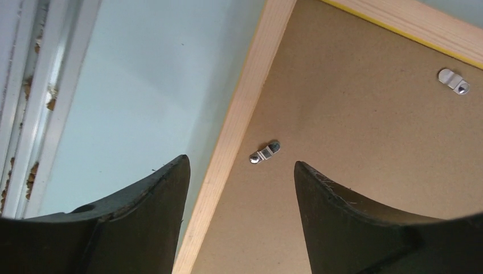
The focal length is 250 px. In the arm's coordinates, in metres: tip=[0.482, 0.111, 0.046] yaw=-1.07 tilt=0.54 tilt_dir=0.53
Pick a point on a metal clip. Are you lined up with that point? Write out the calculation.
Metal clip: at (265, 153)
Where the gripper would land: (241, 150)
Error right in the image: about 0.017 m
Error up in the image: about -0.002 m
Image right, in the arm's axes = (cos(yaw), sin(yaw)) = (cos(-1.07), sin(-1.07)) = (0.480, -0.877)
Image up, in the arm's axes = (-sin(yaw), cos(yaw)) = (0.877, 0.480)
Move = error right * image right + error up * image up = 0.017 * (0.480, -0.877) + (-0.002) * (0.877, 0.480) = (0.006, -0.016) m
Target = tip + move = (0.482, 0.111) + (0.006, -0.016) = (0.488, 0.095) m
Length of the move = sqrt(0.006^2 + (-0.016)^2) = 0.017 m
Lined up (within 0.02 m)? 0.017 < 0.02, so yes
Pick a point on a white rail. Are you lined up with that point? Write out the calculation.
White rail: at (34, 97)
Where the gripper would land: (241, 150)
Error right in the image: about -0.154 m
Error up in the image: about 0.035 m
Image right, in the arm's axes = (cos(yaw), sin(yaw)) = (cos(-1.07), sin(-1.07)) = (0.480, -0.877)
Image up, in the arm's axes = (-sin(yaw), cos(yaw)) = (0.877, 0.480)
Move = error right * image right + error up * image up = -0.154 * (0.480, -0.877) + 0.035 * (0.877, 0.480) = (-0.043, 0.152) m
Target = tip + move = (0.482, 0.111) + (-0.043, 0.152) = (0.439, 0.263) m
Length of the move = sqrt((-0.043)^2 + 0.152^2) = 0.158 m
Lined up (within 0.02 m)? 0.158 >= 0.02, so no
